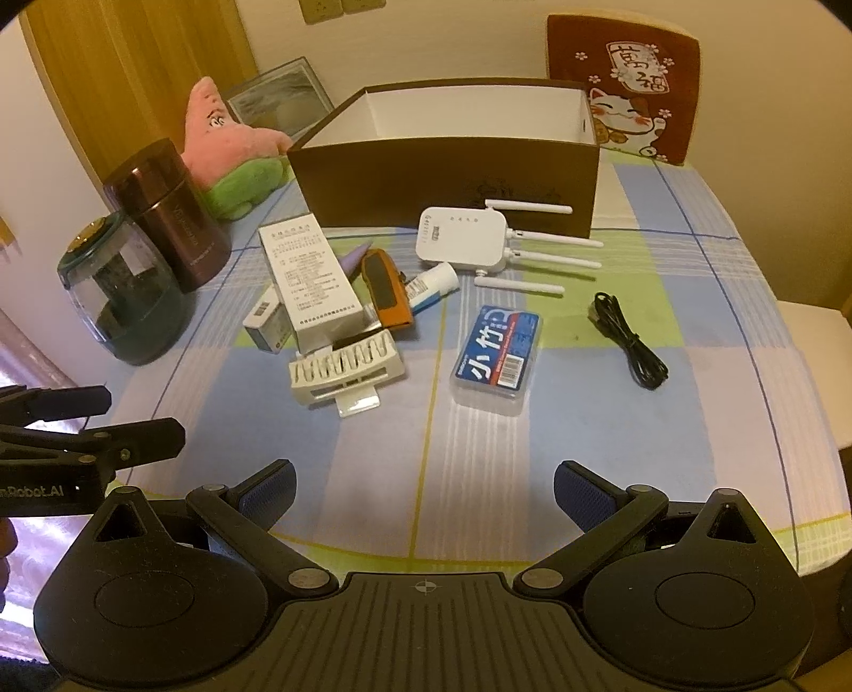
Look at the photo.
Question: Is the label located at [498, 349] broader than 0.9 inches?
Answer: Yes.

Question: Given that the pink plush located at [220, 142] won't move, must the label located at [498, 349] go left or right to reach it?
Answer: Left.

Question: Suppose the label located at [498, 349] doesn't move. Would the pink plush located at [220, 142] have to travel farther from the camera or closer to the camera to reach it?
Answer: Closer.

